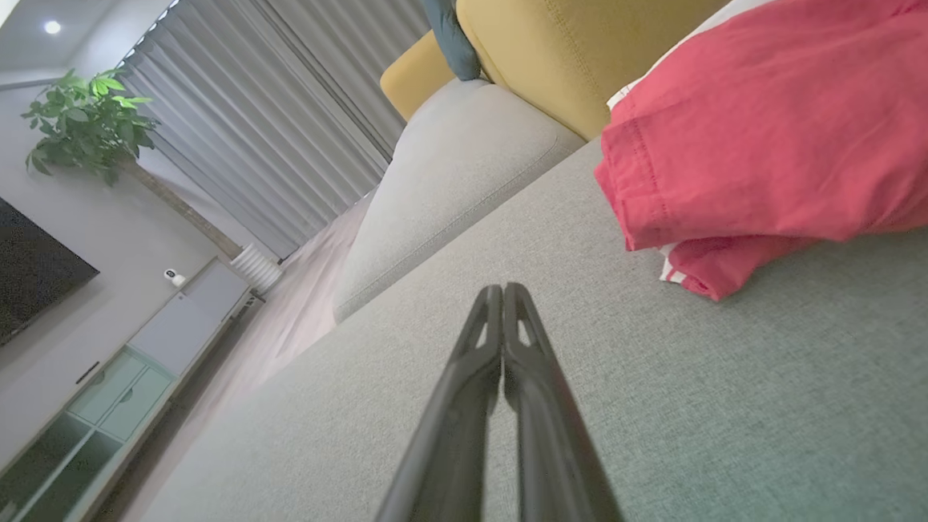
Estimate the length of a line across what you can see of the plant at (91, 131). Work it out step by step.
Actual size ≈ 68.0 cm
Endpoints: (88, 79), (94, 175)
Size in the image = √((94 − 88)² + (175 − 79)²) = 96 px
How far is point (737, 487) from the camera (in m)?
0.140
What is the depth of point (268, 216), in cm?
390.3
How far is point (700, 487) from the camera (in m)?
0.146
